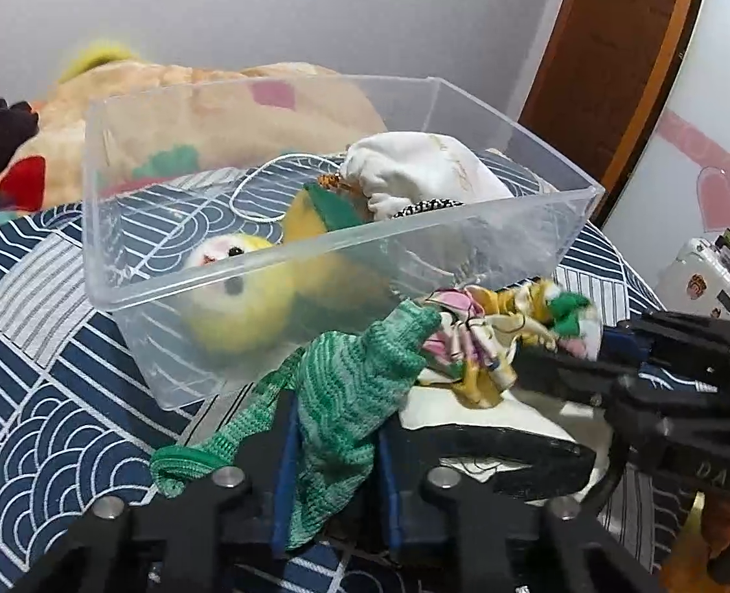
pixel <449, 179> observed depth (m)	0.223
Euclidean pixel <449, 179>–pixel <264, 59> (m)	1.452
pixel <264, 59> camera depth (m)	1.316
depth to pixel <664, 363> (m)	0.153
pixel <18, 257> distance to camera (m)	0.169
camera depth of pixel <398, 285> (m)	0.158
